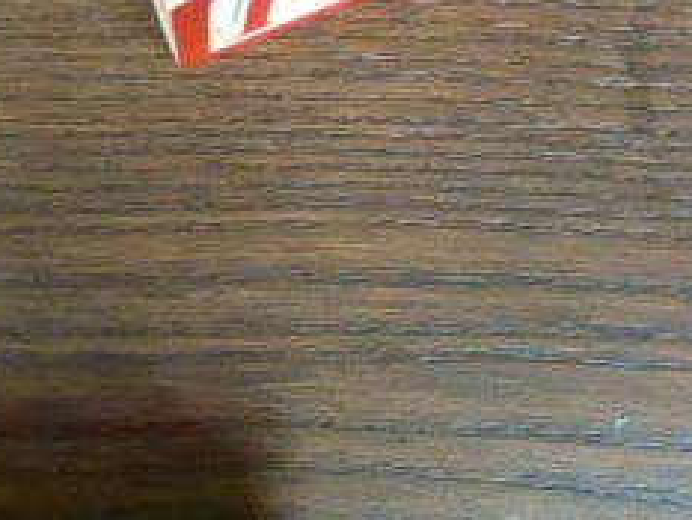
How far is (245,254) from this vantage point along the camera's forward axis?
0.369ft

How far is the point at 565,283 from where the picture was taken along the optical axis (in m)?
0.12

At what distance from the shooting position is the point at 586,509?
118mm

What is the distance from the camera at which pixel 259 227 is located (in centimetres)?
11.3

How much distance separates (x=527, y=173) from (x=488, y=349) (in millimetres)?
20

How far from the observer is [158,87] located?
0.365 feet

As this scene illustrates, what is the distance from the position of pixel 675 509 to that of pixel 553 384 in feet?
0.07

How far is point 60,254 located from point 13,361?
0.55 inches

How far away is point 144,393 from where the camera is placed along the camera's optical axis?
111 mm

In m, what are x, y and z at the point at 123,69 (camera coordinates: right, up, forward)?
(-0.026, 0.022, 0.111)

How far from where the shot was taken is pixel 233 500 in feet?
0.37

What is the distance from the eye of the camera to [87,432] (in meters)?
0.11

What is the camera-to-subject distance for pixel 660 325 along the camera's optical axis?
0.389ft

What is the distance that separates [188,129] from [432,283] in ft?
0.11

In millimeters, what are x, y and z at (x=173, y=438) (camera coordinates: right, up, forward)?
(-20, -21, 111)

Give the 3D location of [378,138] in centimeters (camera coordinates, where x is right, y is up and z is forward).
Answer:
(0.3, 1.4, 11.5)
